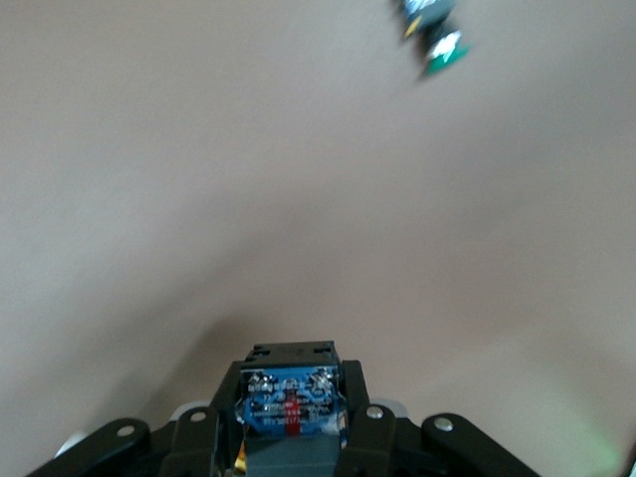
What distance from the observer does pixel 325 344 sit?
0.17 m

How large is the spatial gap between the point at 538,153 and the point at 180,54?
1.173 ft

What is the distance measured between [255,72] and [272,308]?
241mm

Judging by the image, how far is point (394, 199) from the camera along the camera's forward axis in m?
0.40

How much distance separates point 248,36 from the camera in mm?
350

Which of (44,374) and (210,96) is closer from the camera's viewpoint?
(210,96)

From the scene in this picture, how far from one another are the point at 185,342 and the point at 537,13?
1.584 feet

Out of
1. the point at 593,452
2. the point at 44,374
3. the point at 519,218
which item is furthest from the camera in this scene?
the point at 593,452

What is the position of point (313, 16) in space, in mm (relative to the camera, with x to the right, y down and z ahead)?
(-4, -199, 346)

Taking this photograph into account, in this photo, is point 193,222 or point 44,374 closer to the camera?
point 193,222

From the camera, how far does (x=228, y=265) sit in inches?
16.24

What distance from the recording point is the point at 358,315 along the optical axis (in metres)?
0.43

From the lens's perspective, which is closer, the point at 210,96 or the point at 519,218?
the point at 210,96

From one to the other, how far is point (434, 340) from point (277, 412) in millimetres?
342

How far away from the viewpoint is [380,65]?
359 millimetres

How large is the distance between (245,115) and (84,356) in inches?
12.77

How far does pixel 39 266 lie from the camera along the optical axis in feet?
1.33

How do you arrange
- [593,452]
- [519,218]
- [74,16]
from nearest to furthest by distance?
[74,16], [519,218], [593,452]

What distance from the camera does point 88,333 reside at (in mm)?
429

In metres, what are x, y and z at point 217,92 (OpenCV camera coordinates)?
(-0.094, -0.136, 0.363)

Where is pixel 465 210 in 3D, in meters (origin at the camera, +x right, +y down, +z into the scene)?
(0.153, -0.029, 0.402)

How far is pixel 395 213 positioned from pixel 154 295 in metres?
0.27

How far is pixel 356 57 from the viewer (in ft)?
1.17
